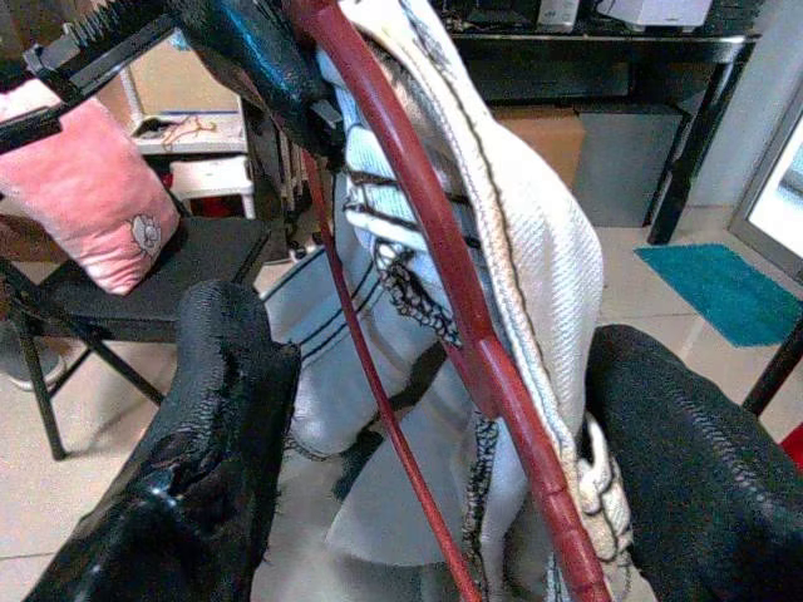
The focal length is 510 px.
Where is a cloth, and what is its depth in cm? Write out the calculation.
Pixel: (82, 181)
Edge pixels: (51, 236), (137, 150)
Span in the image = sqrt((137 - 51)^2 + (236 - 150)^2) = 122 px
Actual span: about 20.9 cm
Distance from the camera = focal length * actual span / span in the image = 510 * 20.9 / 122 = 87.4 cm
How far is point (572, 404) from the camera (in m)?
0.079
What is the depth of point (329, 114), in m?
0.101
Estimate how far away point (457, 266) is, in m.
0.069
